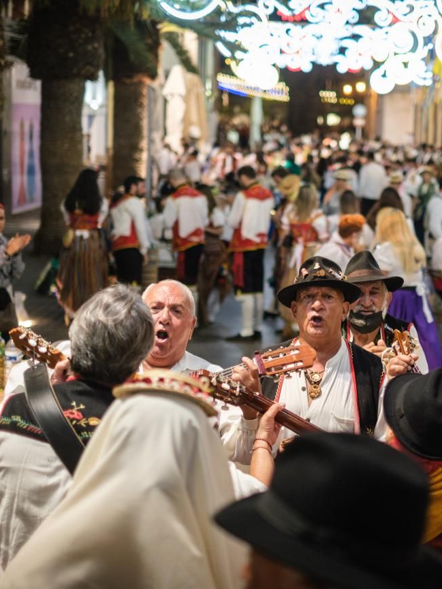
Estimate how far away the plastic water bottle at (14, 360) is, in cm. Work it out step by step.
Edges: (8, 340), (8, 379)
Physical span ≈ 25.0 cm
Apparent span = 379 − 340 = 39 px
Focal length ≈ 1110 px
Depth = focal length × physical span ÷ apparent span = 1110 × 25.0 ÷ 39 = 711.5 cm
